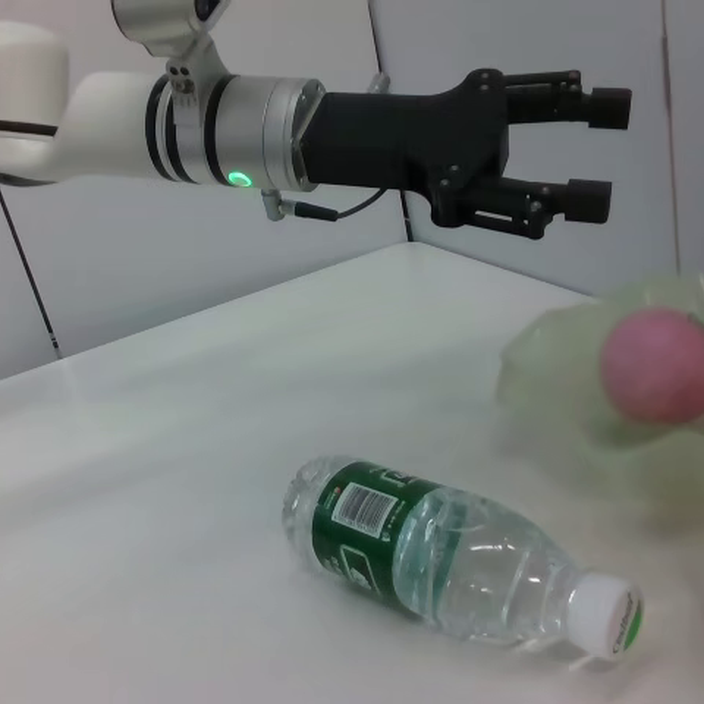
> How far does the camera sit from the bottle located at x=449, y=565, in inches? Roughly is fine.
about 15 in
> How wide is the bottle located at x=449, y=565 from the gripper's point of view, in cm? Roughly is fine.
about 6 cm
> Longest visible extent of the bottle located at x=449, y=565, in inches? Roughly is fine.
about 7 in
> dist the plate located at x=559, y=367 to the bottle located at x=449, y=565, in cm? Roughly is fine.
about 22 cm
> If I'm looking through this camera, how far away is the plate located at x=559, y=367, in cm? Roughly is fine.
about 56 cm
